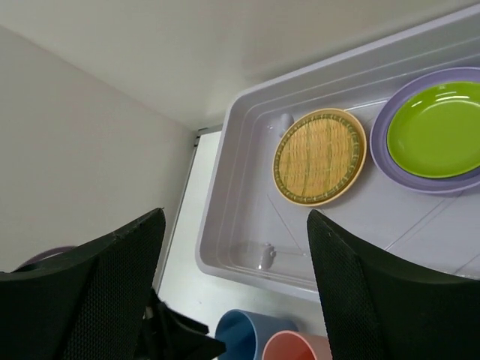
After flipping this image so top swaps with bottom, is the lilac plate at pixel [467, 180] on the right or left? -> Right.
Suppose the lilac plate at pixel [467, 180] and a cup placed at the exact middle of the image trade positions. Which way does the lilac plate at pixel [467, 180] travel, left or right? -> Left.
